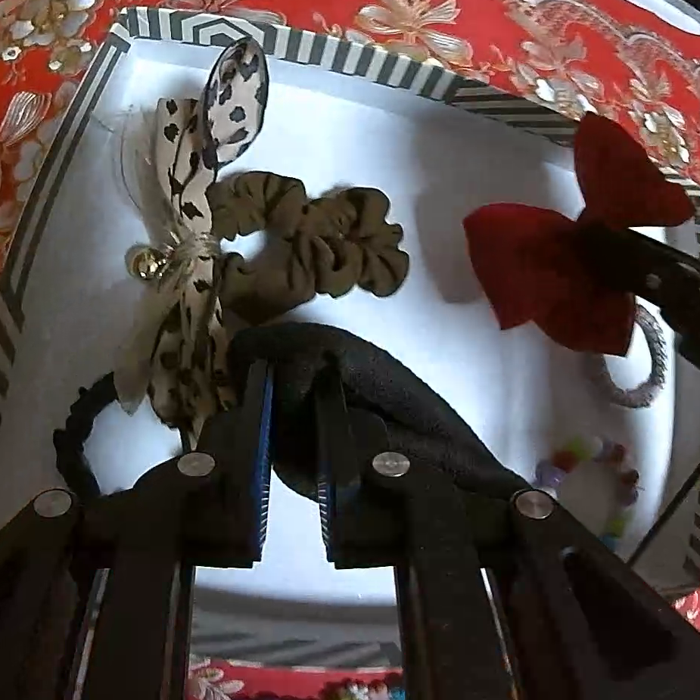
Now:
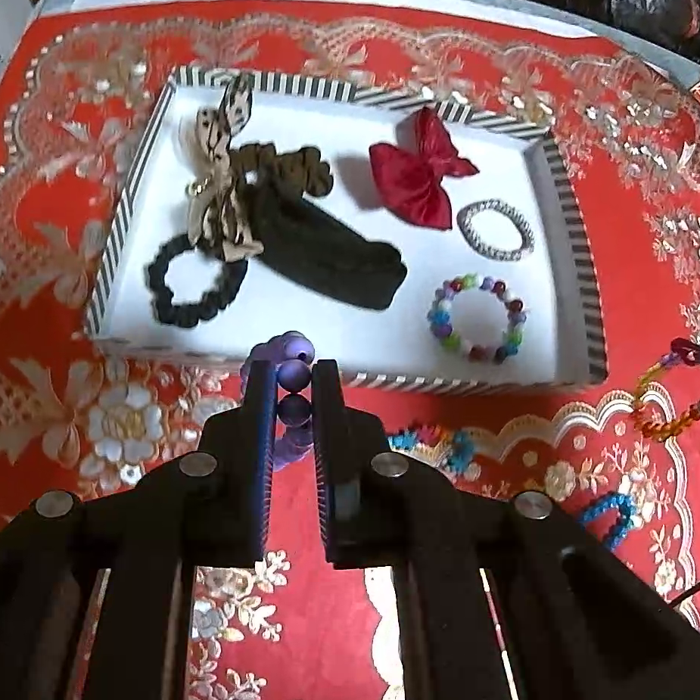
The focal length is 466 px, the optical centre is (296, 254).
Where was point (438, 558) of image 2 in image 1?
on the gripper
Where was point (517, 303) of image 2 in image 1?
[632, 477]
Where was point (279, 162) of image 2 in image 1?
[312, 224]
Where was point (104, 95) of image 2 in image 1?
[21, 47]
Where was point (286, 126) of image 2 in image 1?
[322, 132]
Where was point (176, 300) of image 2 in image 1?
[109, 484]
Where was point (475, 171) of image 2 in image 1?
hidden
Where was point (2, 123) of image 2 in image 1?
out of view
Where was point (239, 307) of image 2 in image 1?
hidden
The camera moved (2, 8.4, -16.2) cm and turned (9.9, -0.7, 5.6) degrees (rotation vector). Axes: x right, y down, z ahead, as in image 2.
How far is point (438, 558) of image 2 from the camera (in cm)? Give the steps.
In image 1: it moves with the camera, so can't triangulate
Depth ≈ 5.5 cm
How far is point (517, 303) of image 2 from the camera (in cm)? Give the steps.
In image 1: (632, 477)
Lens distortion: too large to triangulate
Depth ≈ 30.5 cm
